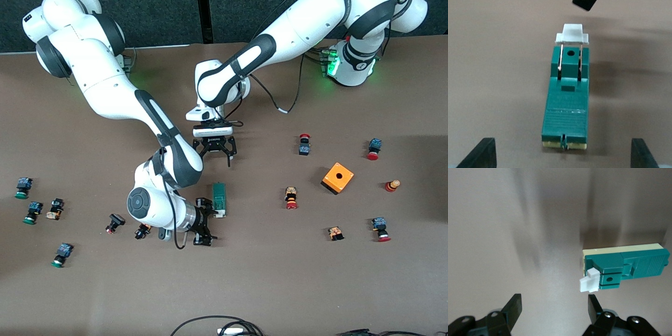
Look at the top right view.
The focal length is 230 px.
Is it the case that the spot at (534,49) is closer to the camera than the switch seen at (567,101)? No.
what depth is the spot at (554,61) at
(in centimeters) ~25.2cm.
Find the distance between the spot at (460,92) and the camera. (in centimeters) ~29.1cm.
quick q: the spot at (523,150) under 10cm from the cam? No.
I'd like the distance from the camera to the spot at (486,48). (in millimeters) ~334mm.
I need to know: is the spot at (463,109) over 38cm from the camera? No.
